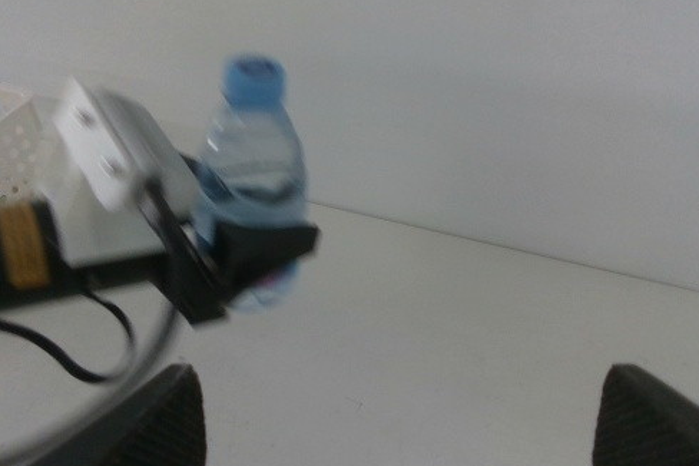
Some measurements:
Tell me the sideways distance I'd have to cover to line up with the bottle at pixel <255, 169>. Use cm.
Close to 6.2 cm to the left.
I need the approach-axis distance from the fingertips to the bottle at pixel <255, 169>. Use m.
0.215 m along the approach axis.
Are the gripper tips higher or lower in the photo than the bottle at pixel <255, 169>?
The gripper tips are lower in the photo.
